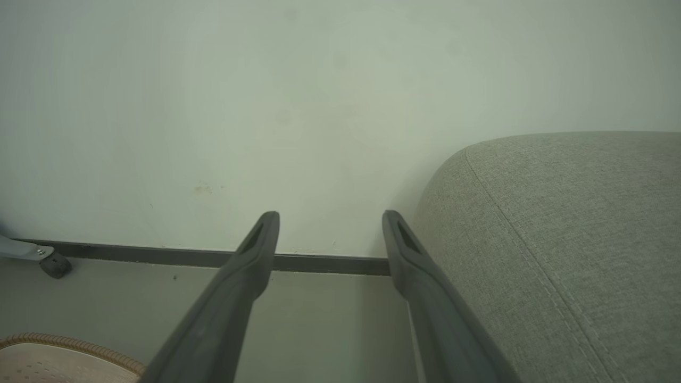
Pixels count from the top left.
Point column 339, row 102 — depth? 365 millimeters
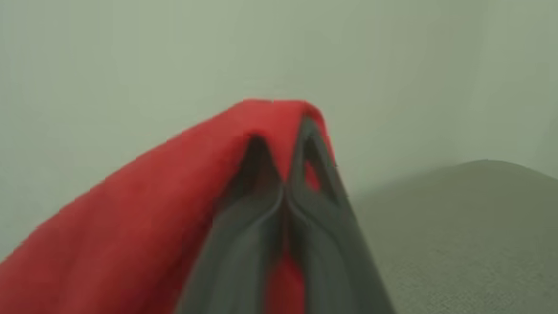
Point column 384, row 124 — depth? 600 millimeters
